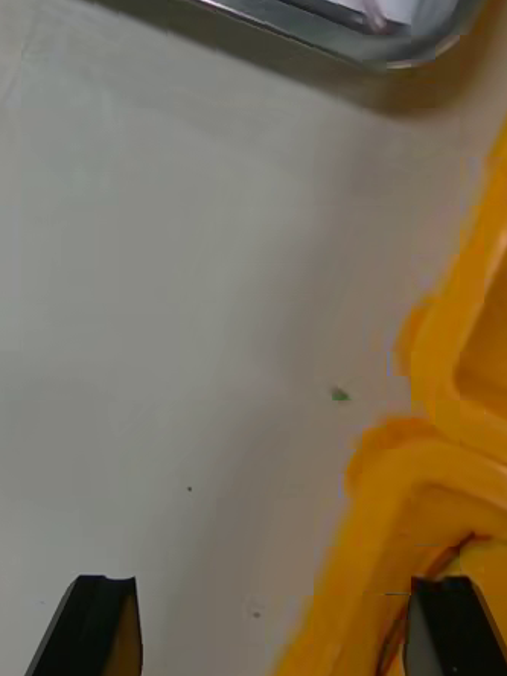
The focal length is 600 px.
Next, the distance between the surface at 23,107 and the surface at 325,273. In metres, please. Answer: 0.155 meters
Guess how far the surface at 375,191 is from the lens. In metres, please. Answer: 0.262 meters
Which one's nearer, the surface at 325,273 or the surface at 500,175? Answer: The surface at 500,175
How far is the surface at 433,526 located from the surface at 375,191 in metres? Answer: 0.153 meters
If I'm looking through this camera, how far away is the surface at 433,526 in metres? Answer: 0.274 meters
